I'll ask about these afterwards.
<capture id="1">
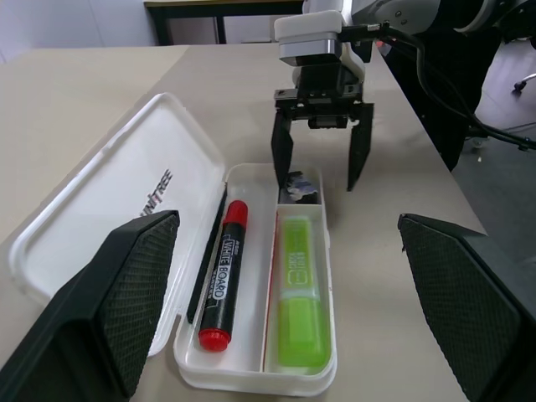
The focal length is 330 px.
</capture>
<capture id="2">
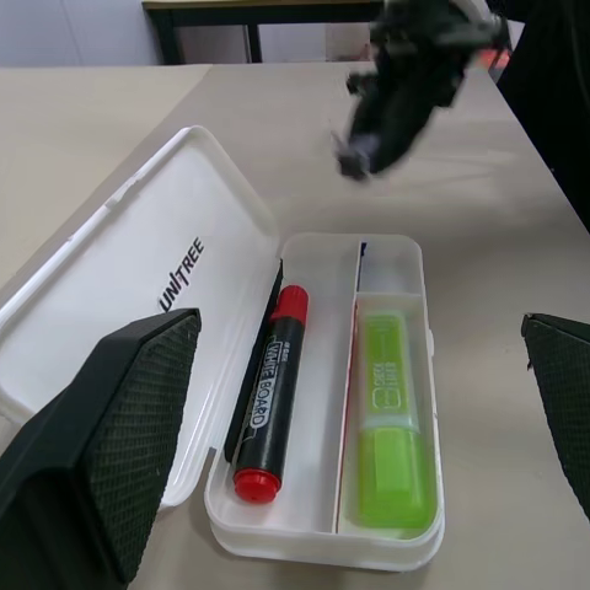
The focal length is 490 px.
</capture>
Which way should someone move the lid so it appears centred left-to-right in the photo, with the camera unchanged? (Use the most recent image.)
right
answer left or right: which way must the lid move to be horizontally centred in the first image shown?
right
